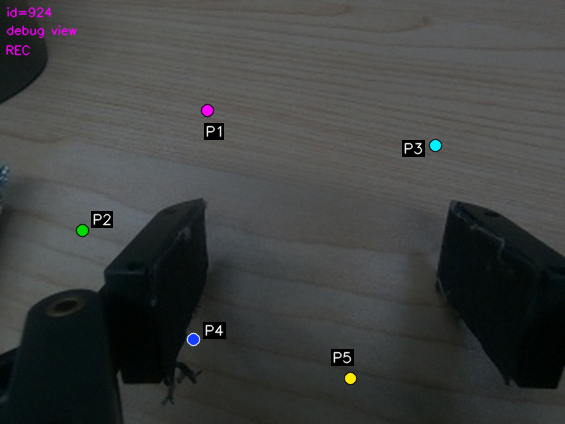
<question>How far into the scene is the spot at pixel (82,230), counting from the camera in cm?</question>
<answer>11 cm</answer>
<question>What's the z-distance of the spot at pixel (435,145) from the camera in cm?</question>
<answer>13 cm</answer>
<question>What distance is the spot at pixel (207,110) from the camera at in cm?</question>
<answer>14 cm</answer>
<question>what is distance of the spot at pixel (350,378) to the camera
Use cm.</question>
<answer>9 cm</answer>
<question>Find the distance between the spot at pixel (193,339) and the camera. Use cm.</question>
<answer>10 cm</answer>
